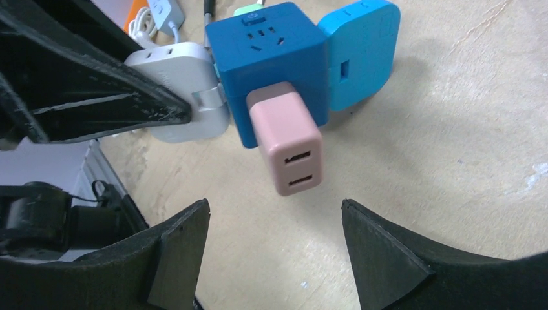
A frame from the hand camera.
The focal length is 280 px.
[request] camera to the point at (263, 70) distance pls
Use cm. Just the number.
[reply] 13.8
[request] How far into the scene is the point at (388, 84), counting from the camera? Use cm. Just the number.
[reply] 20.6
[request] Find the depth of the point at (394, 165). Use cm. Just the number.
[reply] 19.0
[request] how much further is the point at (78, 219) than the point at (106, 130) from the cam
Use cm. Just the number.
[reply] 20.9
